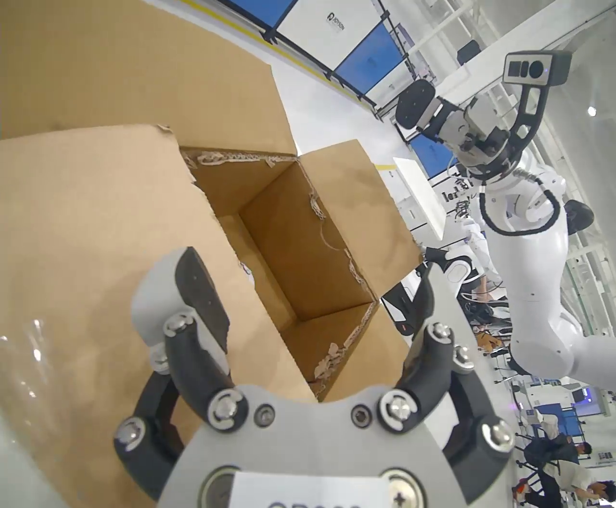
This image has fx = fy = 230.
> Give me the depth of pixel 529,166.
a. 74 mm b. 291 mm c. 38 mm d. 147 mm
b
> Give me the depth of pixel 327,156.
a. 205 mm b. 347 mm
b
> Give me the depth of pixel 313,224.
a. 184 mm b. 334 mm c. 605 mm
b
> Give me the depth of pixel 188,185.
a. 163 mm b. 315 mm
a
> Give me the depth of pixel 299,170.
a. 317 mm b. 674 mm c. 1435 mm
a
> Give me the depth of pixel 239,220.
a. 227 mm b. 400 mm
b
